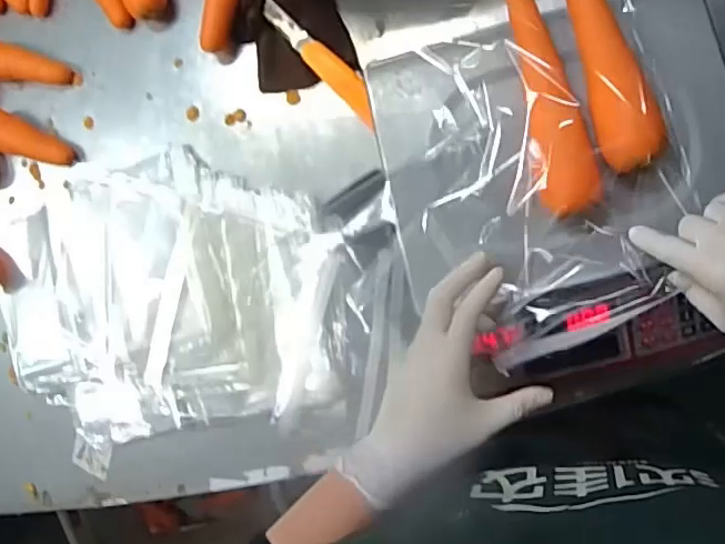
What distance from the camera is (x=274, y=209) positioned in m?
0.684

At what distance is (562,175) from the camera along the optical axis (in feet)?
1.567

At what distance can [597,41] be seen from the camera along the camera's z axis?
1.562 feet

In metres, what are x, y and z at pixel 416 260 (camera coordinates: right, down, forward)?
(0.044, -0.009, 0.551)

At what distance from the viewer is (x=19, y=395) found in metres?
0.802

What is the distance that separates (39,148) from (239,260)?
1.004 feet

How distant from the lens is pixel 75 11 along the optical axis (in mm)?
774

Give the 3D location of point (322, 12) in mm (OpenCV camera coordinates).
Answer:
(-44, -265, 665)

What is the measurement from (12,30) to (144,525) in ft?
4.074

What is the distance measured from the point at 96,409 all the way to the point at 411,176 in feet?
1.559

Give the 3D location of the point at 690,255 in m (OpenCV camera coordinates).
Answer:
(0.218, -0.006, 0.420)

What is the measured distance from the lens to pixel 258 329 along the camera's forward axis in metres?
0.687

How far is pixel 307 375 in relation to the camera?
674 mm

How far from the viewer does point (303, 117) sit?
68.7 cm

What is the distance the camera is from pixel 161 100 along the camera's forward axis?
0.731 metres
